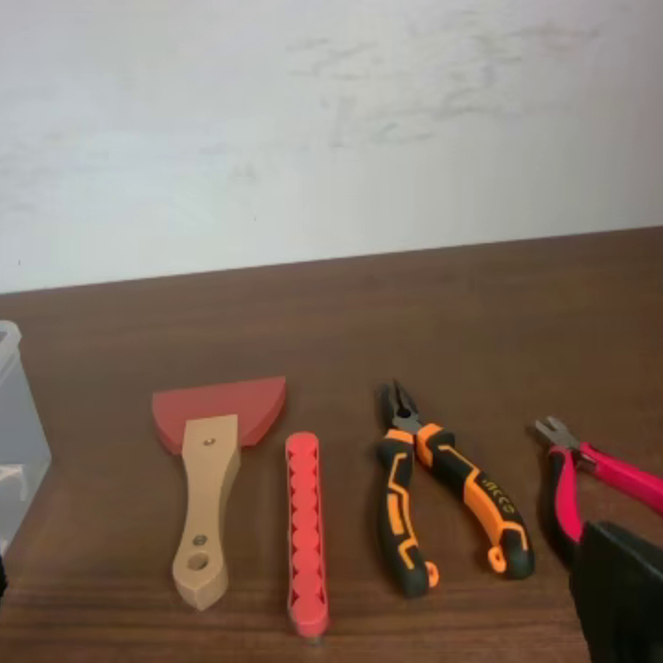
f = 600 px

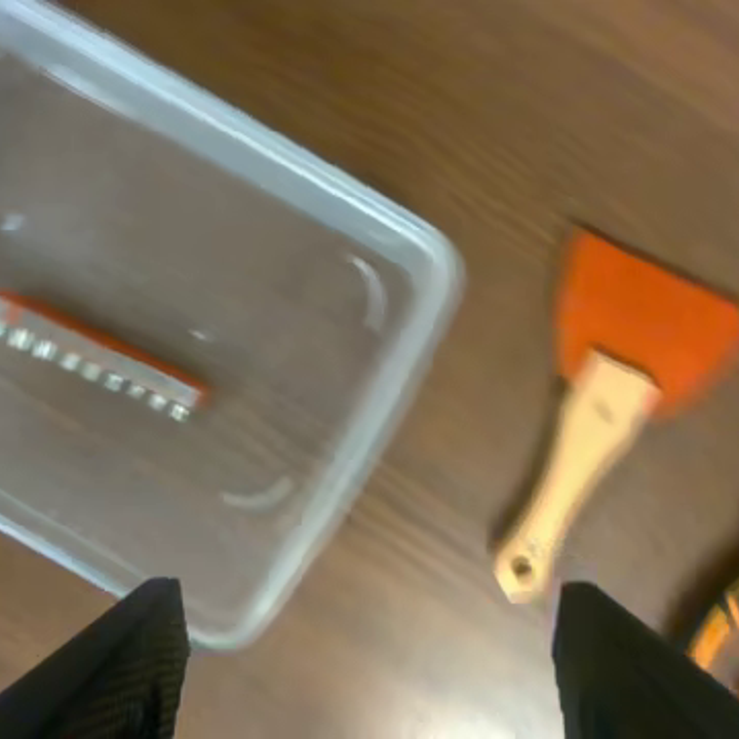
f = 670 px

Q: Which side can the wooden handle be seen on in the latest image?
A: right
